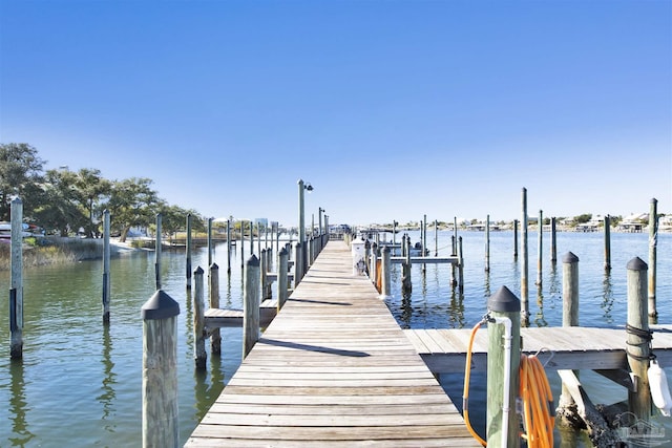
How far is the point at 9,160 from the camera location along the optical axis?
1437 inches

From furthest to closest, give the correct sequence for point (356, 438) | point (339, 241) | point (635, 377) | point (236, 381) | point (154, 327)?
point (339, 241) → point (635, 377) → point (236, 381) → point (356, 438) → point (154, 327)

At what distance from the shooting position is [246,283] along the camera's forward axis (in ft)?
21.5

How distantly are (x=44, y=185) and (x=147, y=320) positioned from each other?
156 ft

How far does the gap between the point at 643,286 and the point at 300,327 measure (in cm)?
496

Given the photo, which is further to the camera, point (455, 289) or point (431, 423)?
point (455, 289)

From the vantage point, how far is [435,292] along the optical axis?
21.3 metres

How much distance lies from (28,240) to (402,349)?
126 ft

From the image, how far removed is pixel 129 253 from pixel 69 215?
322 inches

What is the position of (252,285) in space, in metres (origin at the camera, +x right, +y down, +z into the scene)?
(-1.41, 1.04, 6.56)

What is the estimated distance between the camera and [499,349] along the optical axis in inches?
112

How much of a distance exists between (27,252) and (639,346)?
1470 inches

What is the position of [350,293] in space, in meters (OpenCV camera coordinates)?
(0.36, 1.75, 9.84)

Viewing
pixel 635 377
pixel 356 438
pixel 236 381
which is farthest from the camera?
pixel 635 377

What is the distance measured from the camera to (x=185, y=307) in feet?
56.0

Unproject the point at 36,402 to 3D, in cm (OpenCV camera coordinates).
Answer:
(-589, 351, 765)

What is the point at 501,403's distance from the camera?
9.49 ft

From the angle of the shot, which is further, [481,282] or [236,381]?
[481,282]

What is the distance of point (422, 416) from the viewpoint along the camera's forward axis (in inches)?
135

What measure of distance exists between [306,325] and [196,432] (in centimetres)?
364

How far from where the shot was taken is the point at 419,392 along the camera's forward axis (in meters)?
3.93

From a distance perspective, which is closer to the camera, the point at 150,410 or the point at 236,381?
the point at 150,410

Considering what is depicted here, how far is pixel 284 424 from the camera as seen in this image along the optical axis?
3328mm
